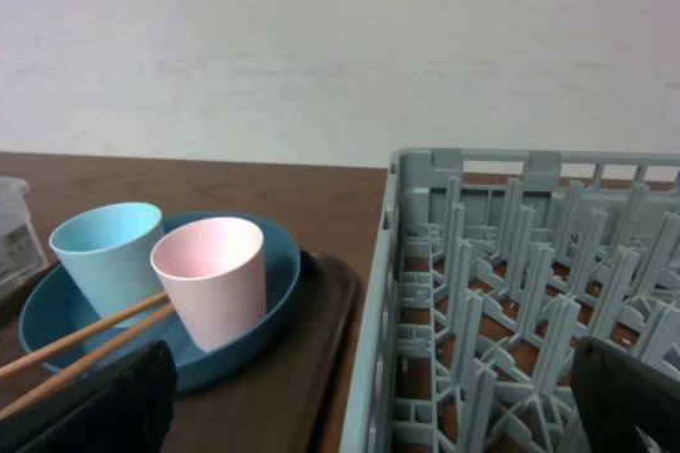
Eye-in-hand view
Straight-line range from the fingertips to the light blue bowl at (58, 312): 13 inches.
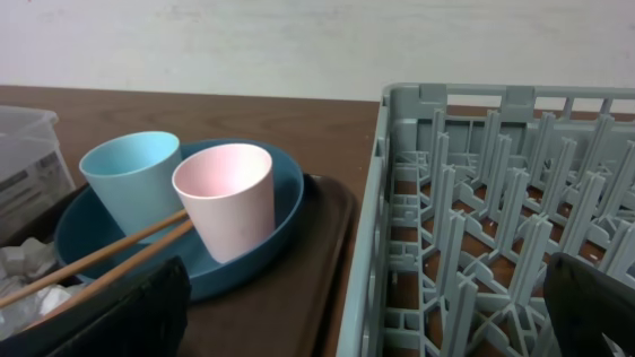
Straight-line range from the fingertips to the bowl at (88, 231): 12 inches.
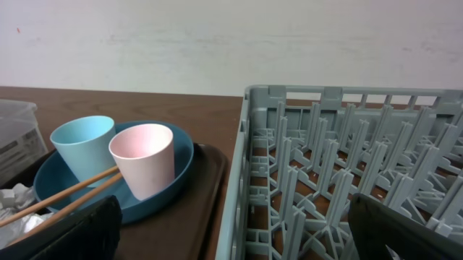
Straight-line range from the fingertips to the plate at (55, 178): 12 inches.
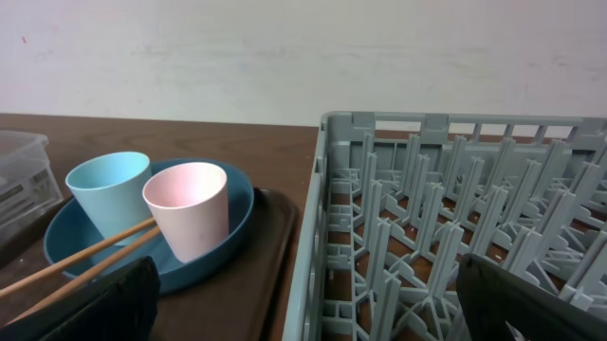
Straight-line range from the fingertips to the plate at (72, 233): 12 inches.
